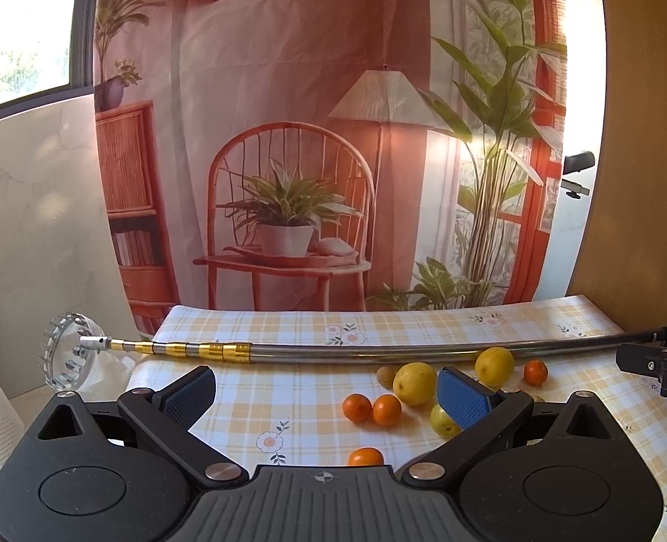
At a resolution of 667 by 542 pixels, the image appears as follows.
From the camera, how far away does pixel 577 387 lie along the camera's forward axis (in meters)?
0.42

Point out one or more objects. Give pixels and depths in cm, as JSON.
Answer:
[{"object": "white panel", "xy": [31, 230], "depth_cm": 80.0}, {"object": "checked tablecloth", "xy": [285, 391], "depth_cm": 43.9}, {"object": "printed backdrop", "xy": [308, 137], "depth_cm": 74.5}, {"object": "long metal pole", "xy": [377, 351], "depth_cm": 48.0}]

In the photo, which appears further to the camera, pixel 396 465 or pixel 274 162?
pixel 274 162

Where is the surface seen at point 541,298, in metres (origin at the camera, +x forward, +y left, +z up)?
(0.906, -0.623, -0.075)

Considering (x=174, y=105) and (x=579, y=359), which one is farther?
(x=174, y=105)

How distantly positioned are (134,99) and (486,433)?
0.94 meters

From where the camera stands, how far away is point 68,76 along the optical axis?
811 mm

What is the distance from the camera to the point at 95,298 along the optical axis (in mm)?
1034

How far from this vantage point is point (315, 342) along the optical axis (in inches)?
21.18

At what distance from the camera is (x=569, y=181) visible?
917 mm

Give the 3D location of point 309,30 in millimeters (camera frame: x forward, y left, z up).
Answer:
(630, 48, 532)

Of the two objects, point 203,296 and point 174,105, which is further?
point 203,296

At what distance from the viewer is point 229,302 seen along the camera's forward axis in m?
0.94

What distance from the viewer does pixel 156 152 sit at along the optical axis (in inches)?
29.48

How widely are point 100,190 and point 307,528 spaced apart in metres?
1.20

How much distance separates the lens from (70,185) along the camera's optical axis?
0.86 m

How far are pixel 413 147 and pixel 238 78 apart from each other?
43.1 cm

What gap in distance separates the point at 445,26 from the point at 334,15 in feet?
0.81
